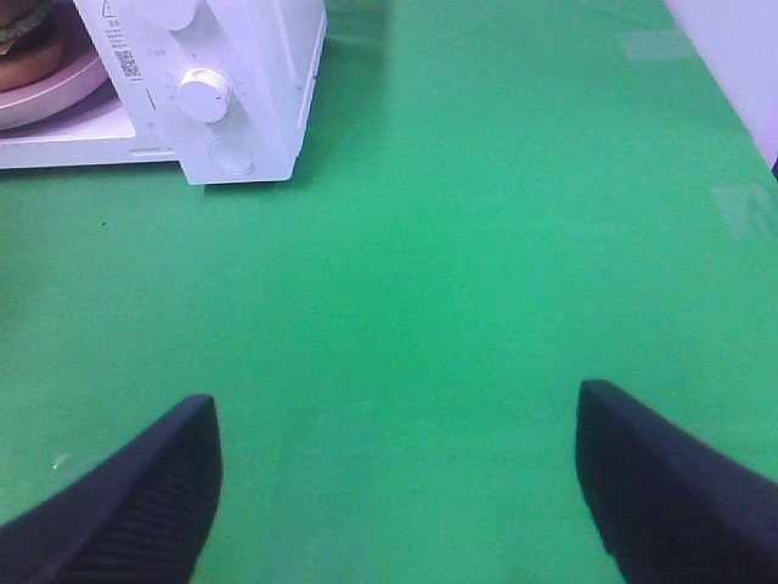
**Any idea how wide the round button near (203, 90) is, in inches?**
1.4 inches

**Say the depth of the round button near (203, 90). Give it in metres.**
0.439 metres

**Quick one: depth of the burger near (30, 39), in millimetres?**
545 millimetres

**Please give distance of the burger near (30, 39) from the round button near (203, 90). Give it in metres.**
0.226 metres

